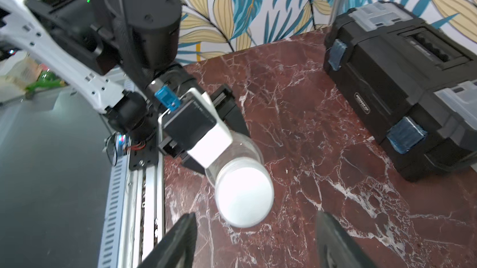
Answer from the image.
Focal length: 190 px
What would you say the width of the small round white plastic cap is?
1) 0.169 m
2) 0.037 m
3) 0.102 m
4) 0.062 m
2) 0.037 m
